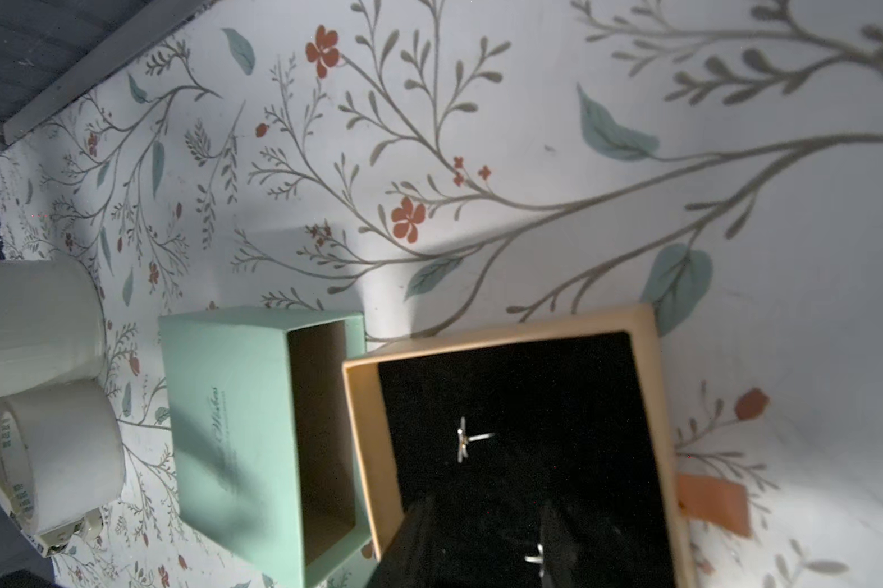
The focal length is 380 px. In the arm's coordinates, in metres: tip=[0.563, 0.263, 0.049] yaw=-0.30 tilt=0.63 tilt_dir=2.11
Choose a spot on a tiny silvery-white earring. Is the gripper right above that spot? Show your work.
Tiny silvery-white earring: at (482, 436)
Where the gripper would land: (531, 479)
Offset right in the image ≈ -0.016 m
Offset up in the image ≈ 0.011 m
Image right, in the arm's axes = (cos(yaw), sin(yaw)) = (cos(-0.30), sin(-0.30)) = (0.955, -0.296)
Image up, in the arm's axes = (-sin(yaw), cos(yaw)) = (0.296, 0.955)
Move = offset right × image right + offset up × image up = -0.016 × (0.955, -0.296) + 0.011 × (0.296, 0.955) = (-0.012, 0.015) m
Target = tip + move = (0.563, 0.263) + (-0.012, 0.015) = (0.551, 0.278) m
Length of the move = √((-0.012)² + 0.015²) = 0.019 m
Lined up (within 0.02 m)? 0.019 < 0.02, so yes
